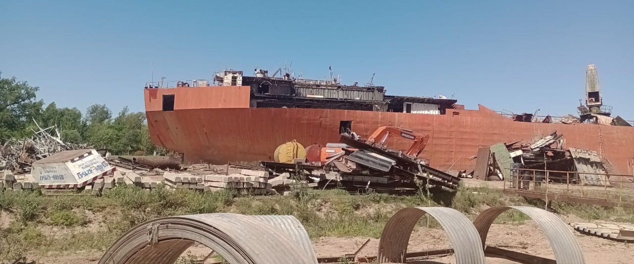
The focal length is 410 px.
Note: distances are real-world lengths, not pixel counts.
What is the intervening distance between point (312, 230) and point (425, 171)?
581 centimetres

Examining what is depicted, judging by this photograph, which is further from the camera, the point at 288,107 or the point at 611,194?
the point at 288,107

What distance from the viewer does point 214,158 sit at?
23.0 meters

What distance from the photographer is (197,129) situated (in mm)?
22734

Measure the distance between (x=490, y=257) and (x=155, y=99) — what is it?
2024 centimetres

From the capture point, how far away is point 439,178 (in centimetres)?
1529

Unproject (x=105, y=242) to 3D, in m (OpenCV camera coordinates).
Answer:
(-4.40, 2.31, 8.52)

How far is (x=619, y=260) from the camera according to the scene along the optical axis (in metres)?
8.61

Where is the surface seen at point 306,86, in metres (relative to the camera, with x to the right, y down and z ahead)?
(-0.66, -2.76, 25.00)

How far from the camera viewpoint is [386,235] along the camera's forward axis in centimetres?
737

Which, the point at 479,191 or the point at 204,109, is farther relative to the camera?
the point at 204,109

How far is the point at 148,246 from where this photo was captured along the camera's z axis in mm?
3371

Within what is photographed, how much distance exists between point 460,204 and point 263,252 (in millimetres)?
13148

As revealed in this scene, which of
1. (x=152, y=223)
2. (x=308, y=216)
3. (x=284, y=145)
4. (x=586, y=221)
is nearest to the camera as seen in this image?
(x=152, y=223)

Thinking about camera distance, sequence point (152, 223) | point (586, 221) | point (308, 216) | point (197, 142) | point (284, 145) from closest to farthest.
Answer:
point (152, 223)
point (308, 216)
point (586, 221)
point (284, 145)
point (197, 142)

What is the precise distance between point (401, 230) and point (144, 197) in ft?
22.0

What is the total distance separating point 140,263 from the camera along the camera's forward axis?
3762 mm

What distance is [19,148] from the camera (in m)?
19.4

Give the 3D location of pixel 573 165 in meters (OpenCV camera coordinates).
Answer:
(13.38, 1.73, 21.28)

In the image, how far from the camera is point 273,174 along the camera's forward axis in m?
14.6

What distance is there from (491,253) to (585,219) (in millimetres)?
7695

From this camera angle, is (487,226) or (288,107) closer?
(487,226)

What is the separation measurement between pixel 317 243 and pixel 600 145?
2781cm
